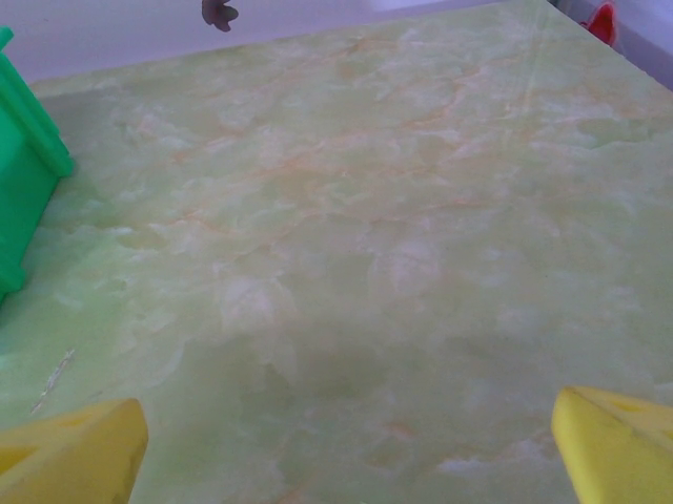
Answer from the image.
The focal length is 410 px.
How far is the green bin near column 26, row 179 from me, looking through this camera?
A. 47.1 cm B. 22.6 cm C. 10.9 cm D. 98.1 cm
B. 22.6 cm

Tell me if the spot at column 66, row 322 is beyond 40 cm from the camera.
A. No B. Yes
A. No

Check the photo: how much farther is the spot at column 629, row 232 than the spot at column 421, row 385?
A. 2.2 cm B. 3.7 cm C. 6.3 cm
B. 3.7 cm

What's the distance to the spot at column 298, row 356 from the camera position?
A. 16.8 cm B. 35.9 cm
A. 16.8 cm

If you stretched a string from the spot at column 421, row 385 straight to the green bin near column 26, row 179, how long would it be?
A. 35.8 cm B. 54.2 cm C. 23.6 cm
C. 23.6 cm

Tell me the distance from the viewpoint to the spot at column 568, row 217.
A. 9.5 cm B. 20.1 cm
B. 20.1 cm

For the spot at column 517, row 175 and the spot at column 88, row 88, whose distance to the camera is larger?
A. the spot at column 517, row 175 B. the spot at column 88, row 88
B. the spot at column 88, row 88

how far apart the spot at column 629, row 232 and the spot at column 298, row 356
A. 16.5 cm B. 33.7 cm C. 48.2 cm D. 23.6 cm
A. 16.5 cm

